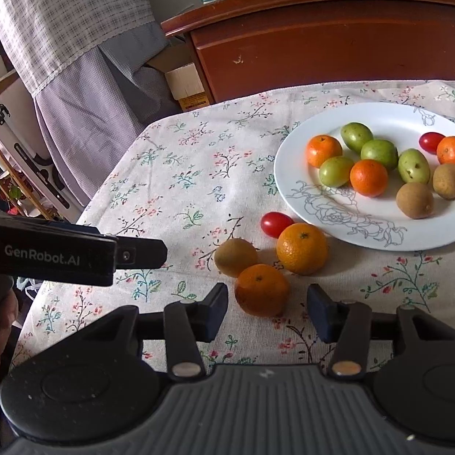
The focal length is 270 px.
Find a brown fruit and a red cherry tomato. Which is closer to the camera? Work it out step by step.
Brown fruit: pixel (414, 200), depth ~ 16.7 cm
Red cherry tomato: pixel (272, 223), depth ~ 20.0 cm
Compare the depths: 16.7 < 20.0
Answer: brown fruit
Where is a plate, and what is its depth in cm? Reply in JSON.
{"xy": [372, 223], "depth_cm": 18.1}
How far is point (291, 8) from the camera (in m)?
0.264
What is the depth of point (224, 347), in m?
0.158
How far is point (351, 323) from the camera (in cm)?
8.0
